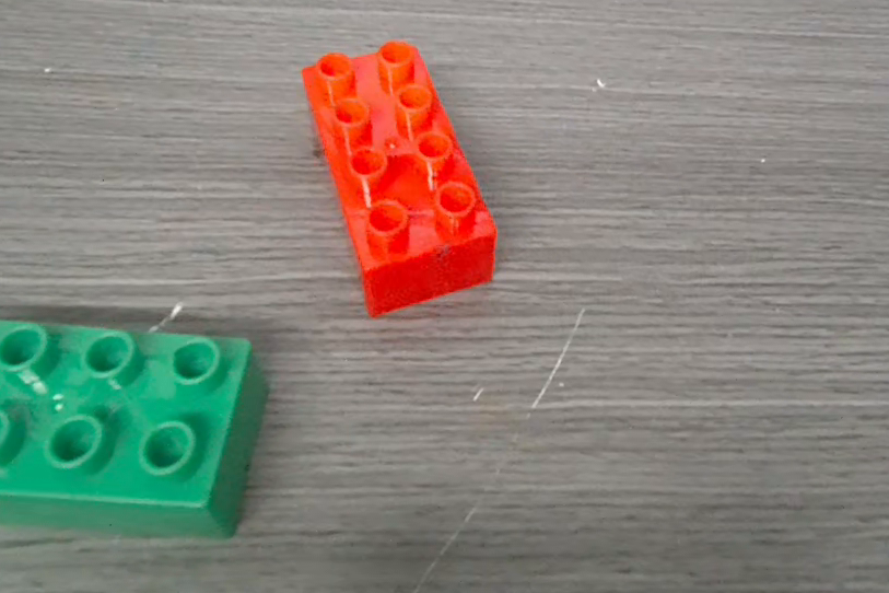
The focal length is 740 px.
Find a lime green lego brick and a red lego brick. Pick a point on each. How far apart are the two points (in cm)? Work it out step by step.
Lime green lego brick: at (47, 426), depth ≈ 13.5 cm
Red lego brick: at (419, 220), depth ≈ 16.5 cm
Difference across the image ≈ 7.2 cm
Depth difference = 16.5 - 13.5 = 3.0 cm
Total distance = √(difference across the image² + depth difference²) = √(7.2² + 3.0²) = 7.8 cm
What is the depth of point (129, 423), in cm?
13.6
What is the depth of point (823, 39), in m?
0.258
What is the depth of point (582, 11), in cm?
25.1
